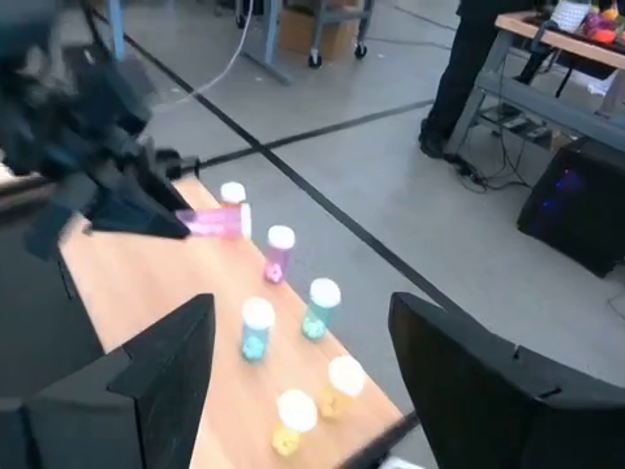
For a 5 centimetres opening, is the white cap at <294, 404> narrow enough?
Yep.
depth from camera for the white cap at <294, 404>
~30.2 centimetres.
